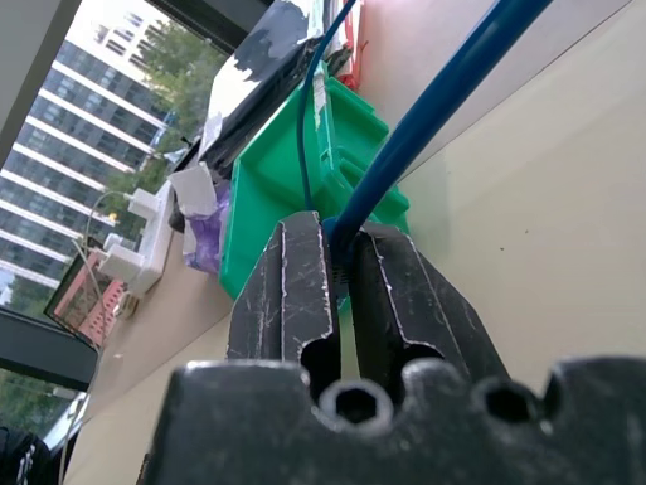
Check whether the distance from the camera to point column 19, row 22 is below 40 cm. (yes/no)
No
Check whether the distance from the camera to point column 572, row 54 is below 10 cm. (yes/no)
No
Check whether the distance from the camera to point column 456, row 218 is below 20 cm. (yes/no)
No
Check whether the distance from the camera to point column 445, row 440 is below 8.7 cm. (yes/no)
Yes
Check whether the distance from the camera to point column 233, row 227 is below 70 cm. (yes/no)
Yes
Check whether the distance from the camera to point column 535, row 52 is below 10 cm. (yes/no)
No
